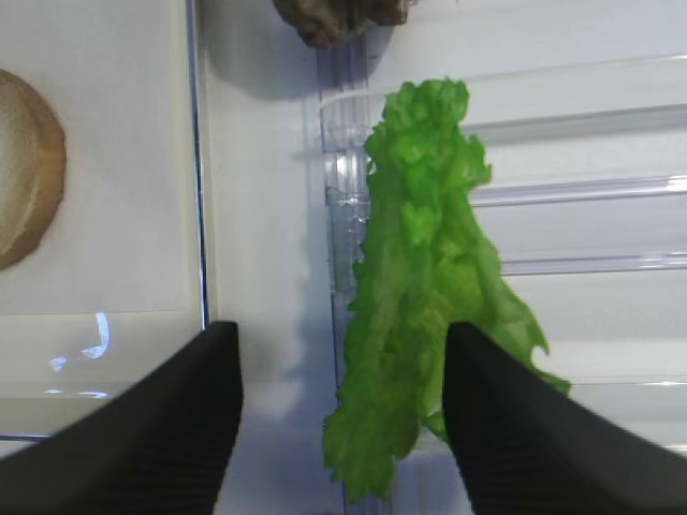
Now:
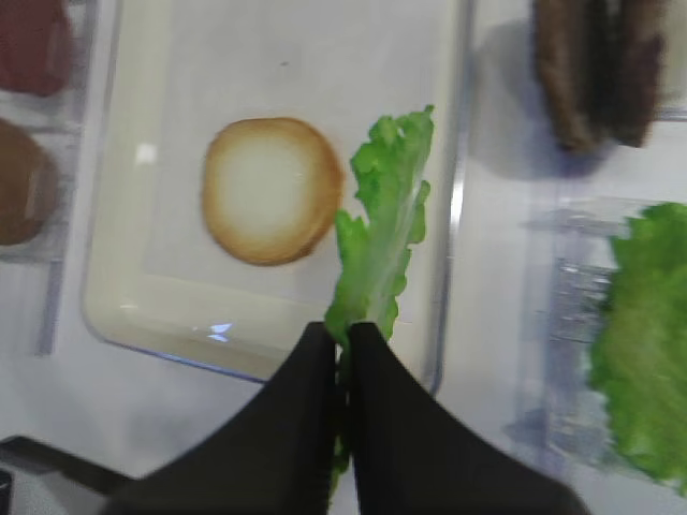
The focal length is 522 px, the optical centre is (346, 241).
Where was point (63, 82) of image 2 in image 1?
out of view
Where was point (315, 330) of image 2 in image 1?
on the gripper
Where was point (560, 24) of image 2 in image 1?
out of view
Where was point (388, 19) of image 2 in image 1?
out of view
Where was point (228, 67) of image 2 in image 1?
out of view
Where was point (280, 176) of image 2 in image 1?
out of view
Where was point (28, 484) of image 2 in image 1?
out of view
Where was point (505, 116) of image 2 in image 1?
[252, 21]
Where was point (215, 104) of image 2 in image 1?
out of view
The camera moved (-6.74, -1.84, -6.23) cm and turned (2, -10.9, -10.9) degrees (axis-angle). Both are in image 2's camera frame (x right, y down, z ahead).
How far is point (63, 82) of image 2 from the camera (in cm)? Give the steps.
Same point in image 1: out of view, so can't triangulate
Depth by eye ≈ 40.8 cm
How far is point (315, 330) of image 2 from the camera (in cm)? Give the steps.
Same point in image 1: it moves with the camera, so can't triangulate
Depth by eye ≈ 11.1 cm
